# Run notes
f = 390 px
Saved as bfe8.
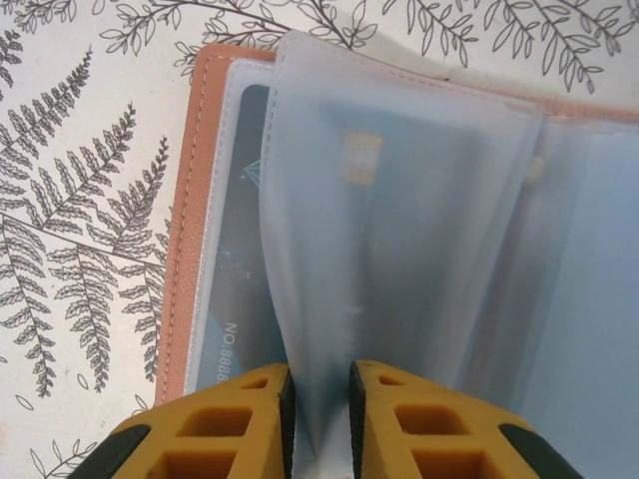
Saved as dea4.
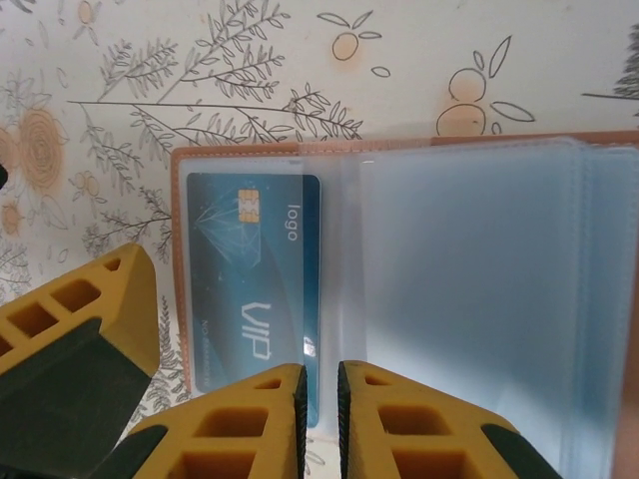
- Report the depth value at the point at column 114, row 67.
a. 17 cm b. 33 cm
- a
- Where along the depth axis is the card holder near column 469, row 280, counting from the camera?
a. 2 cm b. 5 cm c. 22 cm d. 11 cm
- d
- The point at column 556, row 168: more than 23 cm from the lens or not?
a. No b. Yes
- a
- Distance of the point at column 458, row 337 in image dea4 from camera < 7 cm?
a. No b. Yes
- a
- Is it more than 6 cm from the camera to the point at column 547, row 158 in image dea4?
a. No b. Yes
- b
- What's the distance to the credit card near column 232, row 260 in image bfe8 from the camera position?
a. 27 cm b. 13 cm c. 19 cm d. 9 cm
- d
